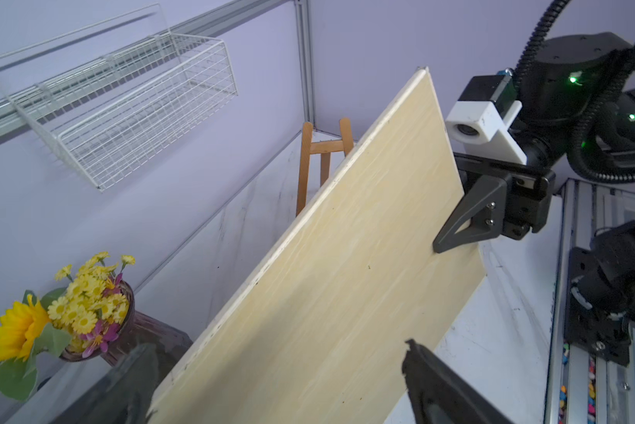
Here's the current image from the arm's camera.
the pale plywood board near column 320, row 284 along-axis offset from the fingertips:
83 mm
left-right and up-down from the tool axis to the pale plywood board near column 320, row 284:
Right by 25 mm / down by 40 mm
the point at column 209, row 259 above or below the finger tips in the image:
Above
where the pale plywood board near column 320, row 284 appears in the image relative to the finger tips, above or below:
Above
